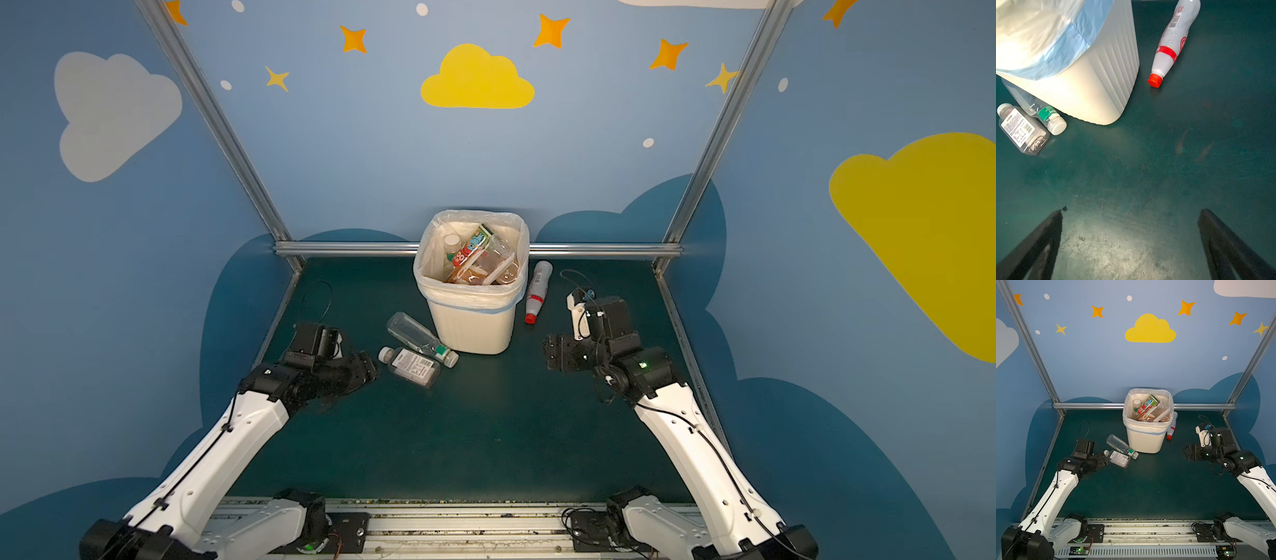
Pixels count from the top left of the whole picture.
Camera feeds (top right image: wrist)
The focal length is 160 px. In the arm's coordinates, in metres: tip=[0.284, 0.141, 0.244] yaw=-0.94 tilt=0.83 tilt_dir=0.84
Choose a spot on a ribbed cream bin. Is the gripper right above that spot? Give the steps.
Ribbed cream bin: pixel (1097, 84)
Where the gripper would land: (1152, 198)
Error right in the picture ≈ -0.059 m
Error up in the picture ≈ 0.147 m
Picture right, in the arm's axes = (cos(yaw), sin(yaw)) = (cos(-0.94), sin(-0.94)) = (0.590, -0.808)
Picture up, in the arm's axes = (-sin(yaw), cos(yaw)) = (0.808, 0.590)
Move = error right * picture right + error up * picture up = -0.059 * (0.590, -0.808) + 0.147 * (0.808, 0.590) = (0.084, 0.134) m
Target = tip + move = (0.284, 0.141) + (0.084, 0.134) = (0.368, 0.275) m
Distance to move = sqrt(0.084^2 + 0.134^2) = 0.158 m
Lined up (within 0.02 m)? 0.158 >= 0.02, so no
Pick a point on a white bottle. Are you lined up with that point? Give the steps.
White bottle: pixel (1172, 41)
Where the gripper would land: (1152, 198)
Error right in the picture ≈ 0.062 m
Error up in the picture ≈ 0.297 m
Picture right, in the arm's axes = (cos(yaw), sin(yaw)) = (cos(-0.94), sin(-0.94)) = (0.590, -0.808)
Picture up, in the arm's axes = (-sin(yaw), cos(yaw)) = (0.808, 0.590)
Move = error right * picture right + error up * picture up = 0.062 * (0.590, -0.808) + 0.297 * (0.808, 0.590) = (0.277, 0.125) m
Target = tip + move = (0.284, 0.141) + (0.277, 0.125) = (0.561, 0.266) m
Distance to move = sqrt(0.277^2 + 0.125^2) = 0.304 m
Lined up (within 0.02 m)? 0.304 >= 0.02, so no
